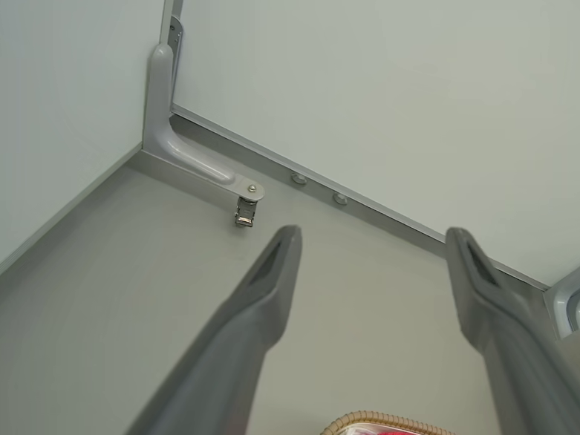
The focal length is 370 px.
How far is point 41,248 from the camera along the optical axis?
540 millimetres

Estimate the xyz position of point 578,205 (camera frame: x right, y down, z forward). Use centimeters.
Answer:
(54.5, -2.4, 60.3)

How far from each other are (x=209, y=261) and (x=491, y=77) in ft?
1.71

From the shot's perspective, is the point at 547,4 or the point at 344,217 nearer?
the point at 547,4

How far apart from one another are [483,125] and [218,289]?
1.638 feet

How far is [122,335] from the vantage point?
0.50 m

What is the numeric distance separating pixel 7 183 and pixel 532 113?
674mm

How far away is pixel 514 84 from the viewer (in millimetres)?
507

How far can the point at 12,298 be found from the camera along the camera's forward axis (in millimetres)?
488

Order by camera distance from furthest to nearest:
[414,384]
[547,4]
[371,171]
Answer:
[371,171]
[414,384]
[547,4]

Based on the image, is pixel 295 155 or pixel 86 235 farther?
pixel 295 155

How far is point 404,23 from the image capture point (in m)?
0.50

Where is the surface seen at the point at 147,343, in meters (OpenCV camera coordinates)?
(-0.177, 0.160, 0.501)

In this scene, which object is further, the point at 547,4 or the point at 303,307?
the point at 303,307

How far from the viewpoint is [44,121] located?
38.9 cm

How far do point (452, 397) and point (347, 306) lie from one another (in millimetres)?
234

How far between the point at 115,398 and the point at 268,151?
448mm

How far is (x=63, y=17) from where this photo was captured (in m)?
0.34

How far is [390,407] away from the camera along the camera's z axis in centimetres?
53.2

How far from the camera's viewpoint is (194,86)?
66.1 centimetres

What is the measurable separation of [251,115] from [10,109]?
375mm

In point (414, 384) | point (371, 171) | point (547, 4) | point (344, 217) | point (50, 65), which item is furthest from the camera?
point (344, 217)

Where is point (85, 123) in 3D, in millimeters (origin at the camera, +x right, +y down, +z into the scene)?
(-223, -104, 450)
